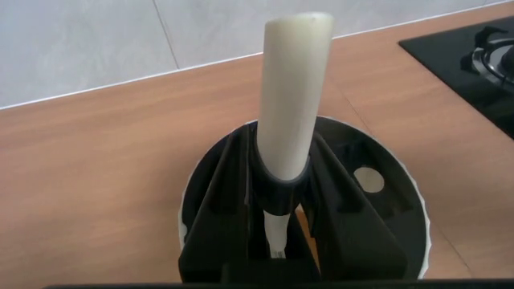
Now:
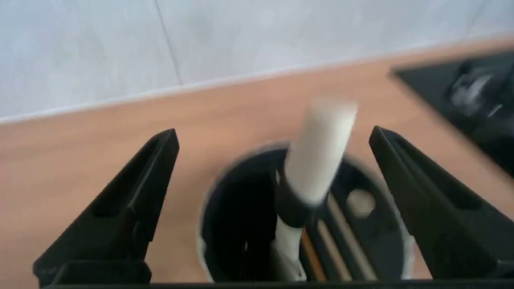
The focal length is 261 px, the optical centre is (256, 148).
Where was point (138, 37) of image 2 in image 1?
[128, 17]
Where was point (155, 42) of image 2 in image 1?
[146, 21]
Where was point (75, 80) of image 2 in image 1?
[66, 66]
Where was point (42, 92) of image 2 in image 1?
[35, 79]
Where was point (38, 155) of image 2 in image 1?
[33, 143]
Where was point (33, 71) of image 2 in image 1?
[22, 57]
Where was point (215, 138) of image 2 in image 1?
[212, 121]
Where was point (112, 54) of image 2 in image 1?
[102, 37]
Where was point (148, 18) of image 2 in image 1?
out of view
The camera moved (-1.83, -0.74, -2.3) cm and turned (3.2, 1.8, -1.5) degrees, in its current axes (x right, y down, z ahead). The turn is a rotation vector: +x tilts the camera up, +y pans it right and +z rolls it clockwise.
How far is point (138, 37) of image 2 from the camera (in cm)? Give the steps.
Match in image 1: (128, 17)
Lens distortion: small
With the camera's turn undone = (128, 17) rotated by (-3.2, -1.8, 1.5) degrees = (124, 30)
Parallax in x = 124 - 138 = -14 px
Pixels from centre = 124 - 256 = -132 px
Depth = (focal length * move right - pixels from centre * move ahead) / parallax = (261 * (-1.83) - (-132) * (-2.3)) / (-14) = (-477.63 - 303.6) / (-14) = -781.23 / (-14) = 55.8 cm
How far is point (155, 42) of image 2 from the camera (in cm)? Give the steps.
Match in image 1: (146, 21)
Lens distortion: small
With the camera's turn undone = (146, 21) rotated by (-3.2, -1.8, 1.5) degrees = (142, 34)
Parallax in x = 142 - 155 = -13 px
Pixels from centre = 142 - 256 = -114 px
Depth = (focal length * move right - pixels from centre * move ahead) / parallax = (261 * (-1.83) - (-114) * (-2.3)) / (-13) = (-477.63 - 262.2) / (-13) = -739.83 / (-13) = 56.9 cm
